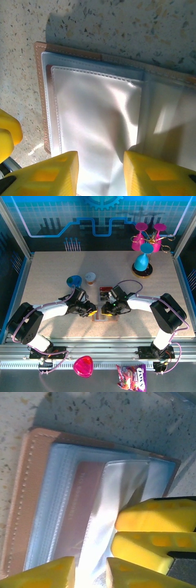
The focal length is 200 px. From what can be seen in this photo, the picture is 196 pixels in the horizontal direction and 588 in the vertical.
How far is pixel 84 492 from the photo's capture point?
0.121 m

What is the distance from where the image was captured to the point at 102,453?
11.9cm

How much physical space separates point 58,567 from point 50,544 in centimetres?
4.2

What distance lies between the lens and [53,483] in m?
0.100

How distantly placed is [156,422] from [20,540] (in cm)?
12.6

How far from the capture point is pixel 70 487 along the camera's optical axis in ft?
0.362

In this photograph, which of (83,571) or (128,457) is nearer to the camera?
(128,457)

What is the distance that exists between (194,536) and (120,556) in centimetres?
4.4

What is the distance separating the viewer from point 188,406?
178mm

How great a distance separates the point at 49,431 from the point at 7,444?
1.9 centimetres

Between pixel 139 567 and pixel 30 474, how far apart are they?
0.061 metres

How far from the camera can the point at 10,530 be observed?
0.327ft

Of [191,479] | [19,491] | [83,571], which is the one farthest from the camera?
[191,479]

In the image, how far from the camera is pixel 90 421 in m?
0.109

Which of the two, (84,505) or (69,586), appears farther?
(84,505)

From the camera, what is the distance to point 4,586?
2.42 inches

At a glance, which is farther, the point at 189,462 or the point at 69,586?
the point at 189,462

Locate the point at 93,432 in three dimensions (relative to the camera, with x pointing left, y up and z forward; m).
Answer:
(0.003, 0.032, 0.114)

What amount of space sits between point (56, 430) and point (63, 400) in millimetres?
14

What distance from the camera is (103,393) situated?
0.107 metres

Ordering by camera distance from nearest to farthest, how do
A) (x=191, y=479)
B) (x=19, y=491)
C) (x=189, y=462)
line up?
1. (x=19, y=491)
2. (x=189, y=462)
3. (x=191, y=479)

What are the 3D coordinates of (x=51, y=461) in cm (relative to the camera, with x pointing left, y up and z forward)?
(2.2, 1.3, 9.5)

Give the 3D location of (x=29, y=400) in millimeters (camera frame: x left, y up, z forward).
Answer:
(28, 37, 81)
